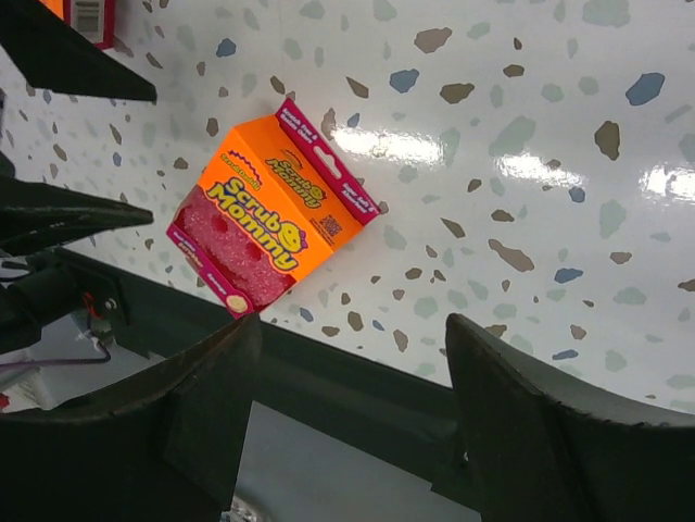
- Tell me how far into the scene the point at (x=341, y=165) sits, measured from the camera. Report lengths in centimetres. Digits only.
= 29.3
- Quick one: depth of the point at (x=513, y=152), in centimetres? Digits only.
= 23.7
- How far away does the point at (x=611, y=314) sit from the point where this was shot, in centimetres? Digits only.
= 24.9
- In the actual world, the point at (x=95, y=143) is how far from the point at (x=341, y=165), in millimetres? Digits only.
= 280
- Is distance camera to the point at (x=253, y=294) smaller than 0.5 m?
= yes
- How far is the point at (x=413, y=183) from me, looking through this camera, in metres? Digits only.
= 0.273
